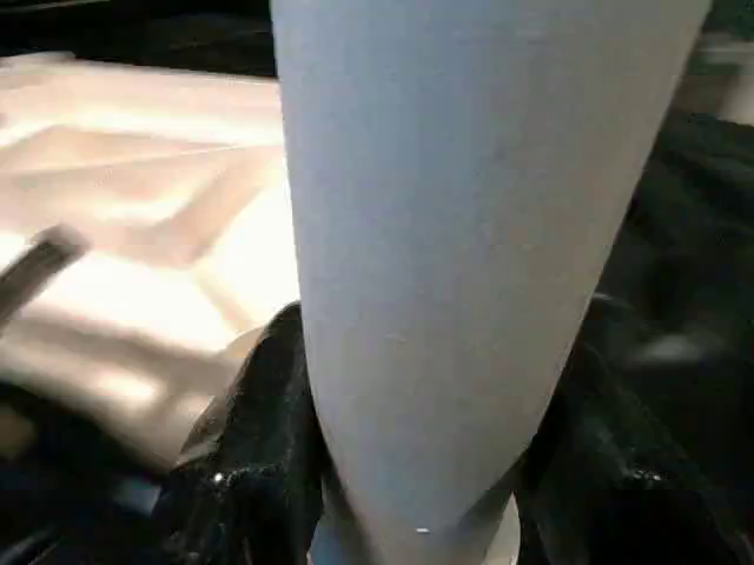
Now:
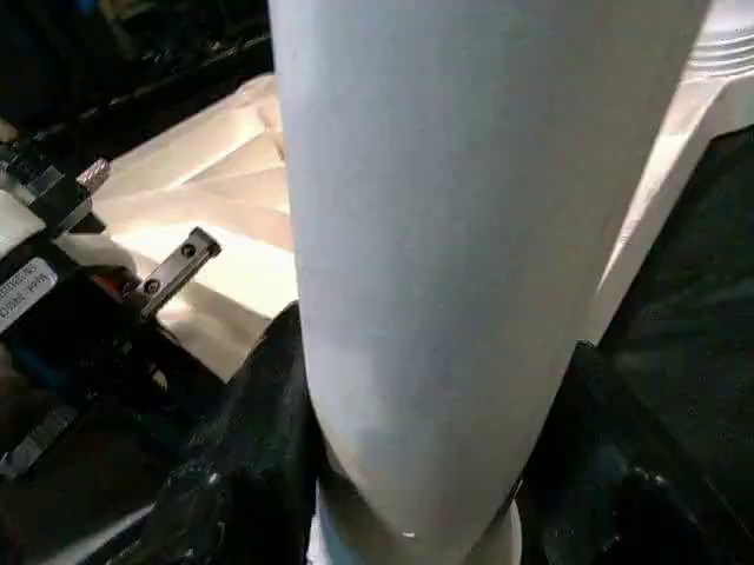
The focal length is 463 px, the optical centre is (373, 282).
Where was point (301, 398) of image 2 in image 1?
on the gripper
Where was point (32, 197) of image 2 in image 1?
out of view
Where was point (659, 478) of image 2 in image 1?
on the gripper
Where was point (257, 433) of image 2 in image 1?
on the gripper
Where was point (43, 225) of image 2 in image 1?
out of view
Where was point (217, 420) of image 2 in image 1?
on the gripper
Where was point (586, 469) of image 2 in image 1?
on the gripper
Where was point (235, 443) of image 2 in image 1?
on the gripper
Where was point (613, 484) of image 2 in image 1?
on the gripper
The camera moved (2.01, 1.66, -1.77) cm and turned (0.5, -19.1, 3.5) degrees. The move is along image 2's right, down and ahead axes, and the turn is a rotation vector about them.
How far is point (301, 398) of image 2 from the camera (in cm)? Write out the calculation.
In image 1: it moves with the camera, so can't triangulate
Depth ≈ 7.1 cm
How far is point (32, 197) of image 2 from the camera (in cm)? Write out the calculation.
In image 1: out of view, so can't triangulate
Depth ≈ 14.3 cm
